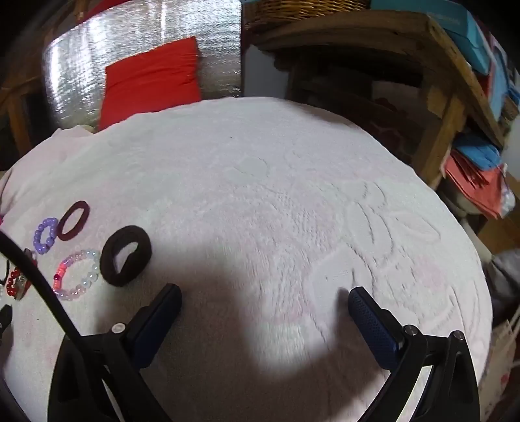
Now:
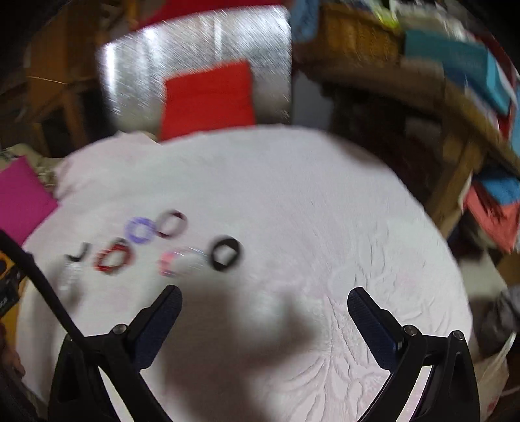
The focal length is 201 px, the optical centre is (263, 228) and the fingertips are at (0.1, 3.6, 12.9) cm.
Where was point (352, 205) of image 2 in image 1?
[329, 165]
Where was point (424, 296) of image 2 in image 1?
[451, 283]
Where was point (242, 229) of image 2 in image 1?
[160, 213]
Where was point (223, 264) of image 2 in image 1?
[118, 271]
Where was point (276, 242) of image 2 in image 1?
[212, 227]
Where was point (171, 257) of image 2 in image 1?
[67, 267]
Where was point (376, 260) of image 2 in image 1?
[379, 237]
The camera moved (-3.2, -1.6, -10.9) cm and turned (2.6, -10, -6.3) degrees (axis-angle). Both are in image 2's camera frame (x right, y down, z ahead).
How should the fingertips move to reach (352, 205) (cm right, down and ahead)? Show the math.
In image 1: (329, 165)
Lens distortion: too large to triangulate
Depth ≈ 31.3 cm
Right of the camera ≈ 15.0 cm
Down from the camera ≈ -3.8 cm
Offset = (right, down, depth) - fingertips = (15.0, -3.8, 31.3) - (0.1, 3.6, 12.9) = (14.9, -7.4, 18.4) cm
If I closed now, would that point be between the fingertips? no
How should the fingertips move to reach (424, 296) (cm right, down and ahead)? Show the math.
In image 1: (451, 283)
Lens distortion: too large to triangulate
Depth ≈ 19.1 cm
Right of the camera ≈ 21.5 cm
Down from the camera ≈ 9.0 cm
Offset = (right, down, depth) - fingertips = (21.5, 9.0, 19.1) - (0.1, 3.6, 12.9) = (21.4, 5.4, 6.2) cm
If I closed now, would that point be between the fingertips? no
